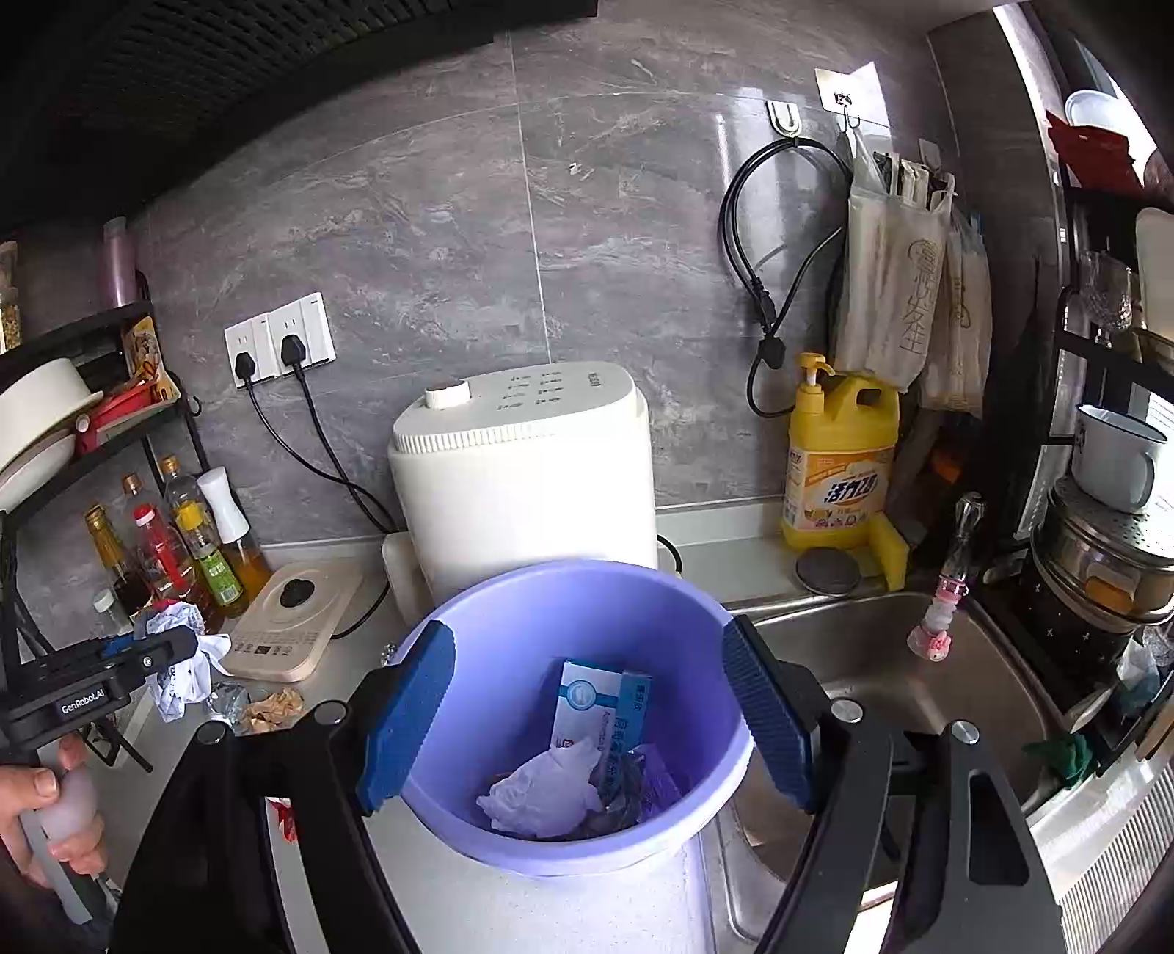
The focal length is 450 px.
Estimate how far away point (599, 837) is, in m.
0.13
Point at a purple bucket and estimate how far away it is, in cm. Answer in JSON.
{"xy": [515, 627], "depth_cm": 29.3}
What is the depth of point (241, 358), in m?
0.43
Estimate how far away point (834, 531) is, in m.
0.49
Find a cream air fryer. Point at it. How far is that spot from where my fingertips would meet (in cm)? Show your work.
Where the fingertips would meet: pixel (590, 627), depth ≈ 12.9 cm
Cream air fryer: pixel (527, 465), depth ≈ 28.1 cm
Ahead = object depth − fingertip depth = 28.1 − 12.9 = 15.2 cm
Right of the fingertips ≈ -3.8 cm
Down from the fingertips ≈ -6.0 cm
Distance = √(ahead² + right² + down²) = √(15.2² + (-3.8)² + (-6.0)²) = 16.8 cm
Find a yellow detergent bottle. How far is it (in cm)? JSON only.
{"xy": [841, 432], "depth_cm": 43.3}
